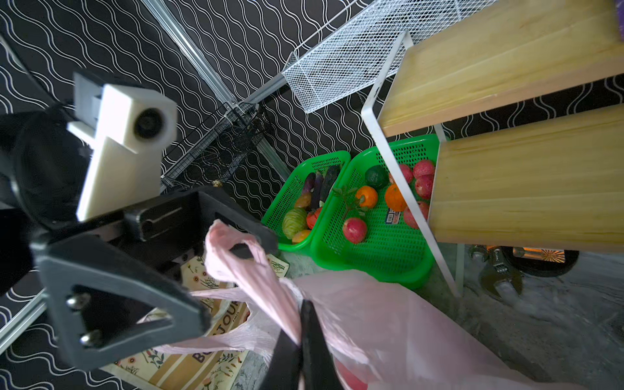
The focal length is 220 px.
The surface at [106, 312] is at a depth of 0.12 m.
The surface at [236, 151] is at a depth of 0.81 m.
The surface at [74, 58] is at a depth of 0.54 m.
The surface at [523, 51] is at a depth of 0.17 m.
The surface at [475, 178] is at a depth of 0.32 m.
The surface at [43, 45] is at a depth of 0.50 m.
